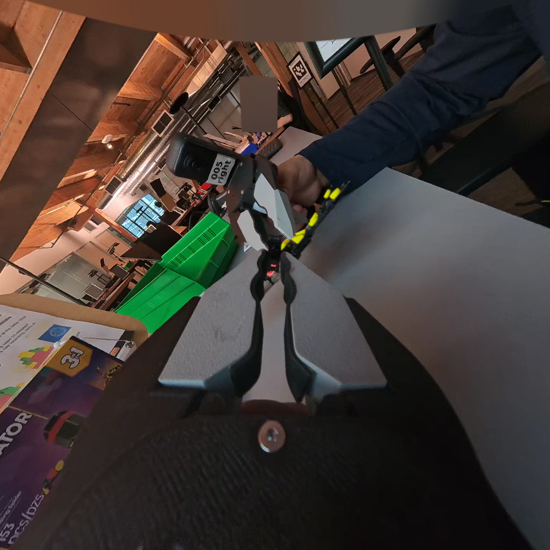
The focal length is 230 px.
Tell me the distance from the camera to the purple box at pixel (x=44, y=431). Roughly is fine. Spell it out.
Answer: Nineteen centimetres
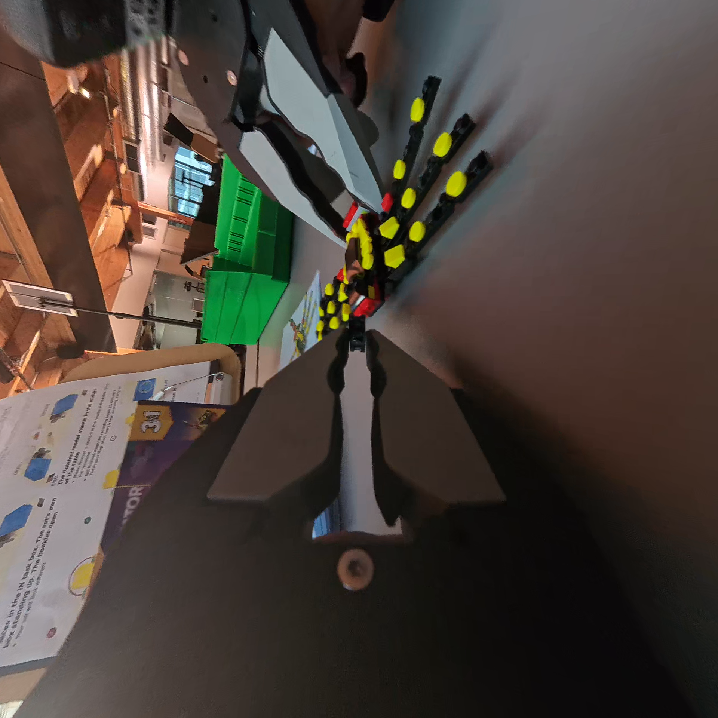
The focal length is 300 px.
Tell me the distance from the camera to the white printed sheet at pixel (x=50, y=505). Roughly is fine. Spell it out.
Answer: Thirty-two centimetres
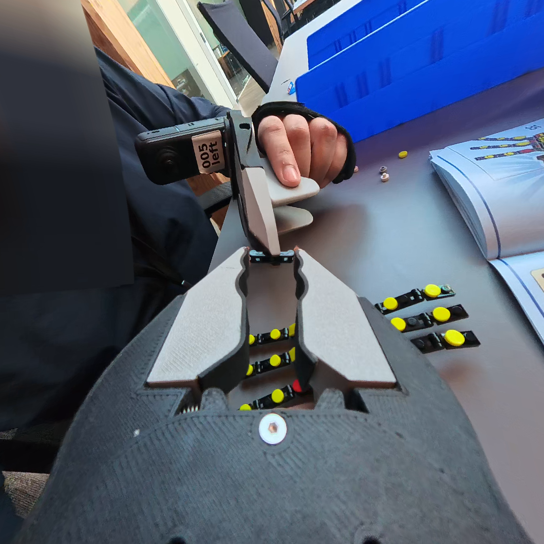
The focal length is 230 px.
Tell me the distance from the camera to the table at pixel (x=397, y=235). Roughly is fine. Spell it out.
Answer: Twenty centimetres
